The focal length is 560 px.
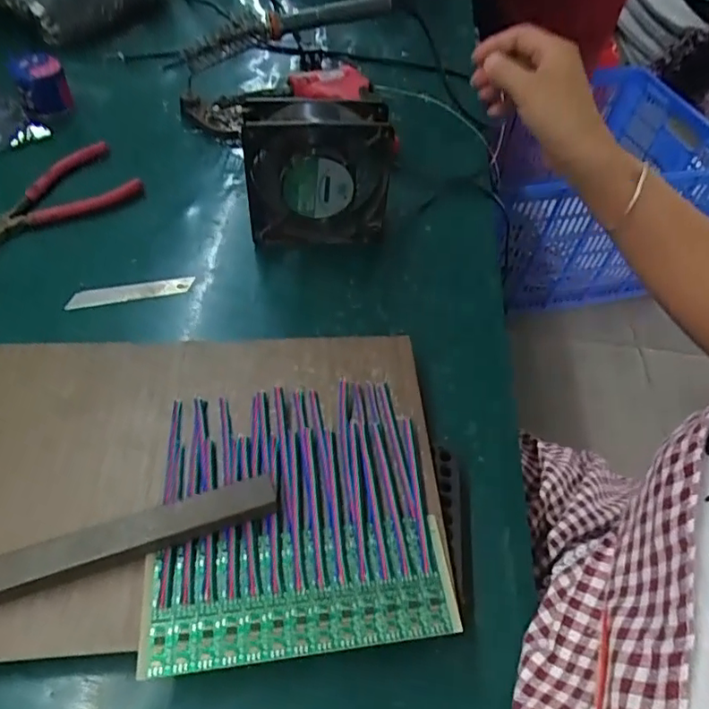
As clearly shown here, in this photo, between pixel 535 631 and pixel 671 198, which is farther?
pixel 671 198

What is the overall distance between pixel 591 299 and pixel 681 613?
4.683ft

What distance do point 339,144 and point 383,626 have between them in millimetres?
363

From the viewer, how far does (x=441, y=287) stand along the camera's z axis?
1.652 feet

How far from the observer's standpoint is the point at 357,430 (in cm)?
36.4

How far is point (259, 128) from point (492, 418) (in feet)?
0.933

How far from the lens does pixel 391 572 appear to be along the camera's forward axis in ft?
1.041

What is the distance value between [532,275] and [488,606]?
1155 mm

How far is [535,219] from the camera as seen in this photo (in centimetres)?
121.3

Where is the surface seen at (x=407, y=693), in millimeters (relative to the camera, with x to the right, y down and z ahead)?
(29, 185, 307)

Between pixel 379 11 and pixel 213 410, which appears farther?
pixel 379 11

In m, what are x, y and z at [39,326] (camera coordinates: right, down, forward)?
(-0.253, -0.023, 0.452)

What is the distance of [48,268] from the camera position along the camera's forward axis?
0.479 m

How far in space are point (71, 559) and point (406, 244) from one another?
0.379 metres

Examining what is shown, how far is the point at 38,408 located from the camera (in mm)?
363

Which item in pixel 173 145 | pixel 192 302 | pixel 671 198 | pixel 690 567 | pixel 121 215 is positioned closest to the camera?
pixel 690 567

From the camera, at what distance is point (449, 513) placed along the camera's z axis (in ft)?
1.158

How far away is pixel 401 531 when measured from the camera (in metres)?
0.331

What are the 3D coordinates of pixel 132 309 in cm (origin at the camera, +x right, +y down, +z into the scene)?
(-18.3, -3.7, 46.4)

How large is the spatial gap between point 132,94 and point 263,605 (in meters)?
0.588

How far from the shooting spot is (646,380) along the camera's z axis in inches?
55.72

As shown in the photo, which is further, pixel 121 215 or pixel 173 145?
pixel 173 145

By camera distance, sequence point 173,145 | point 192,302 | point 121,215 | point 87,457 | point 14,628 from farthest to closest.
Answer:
1. point 173,145
2. point 121,215
3. point 192,302
4. point 87,457
5. point 14,628
